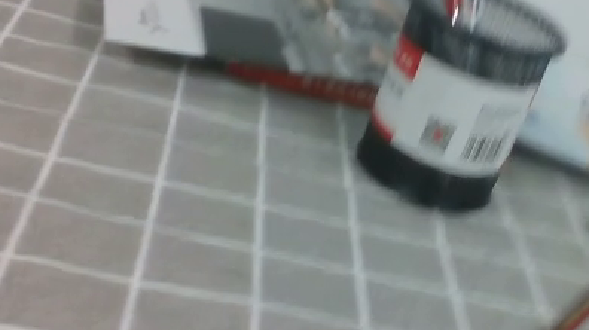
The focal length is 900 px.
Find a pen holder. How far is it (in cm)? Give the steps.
Position in the image: (457, 89)
Endpoints: (386, 74), (523, 119)
Size in pixels = √((523 − 386)² + (119 − 74)²) = 144 px
True size ≈ 7.7 cm
Depth = focal length × true size / size in pixels = 900 × 7.7 / 144 = 48.1 cm
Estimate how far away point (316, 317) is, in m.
0.38
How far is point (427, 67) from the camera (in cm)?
46.1
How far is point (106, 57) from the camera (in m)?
0.52
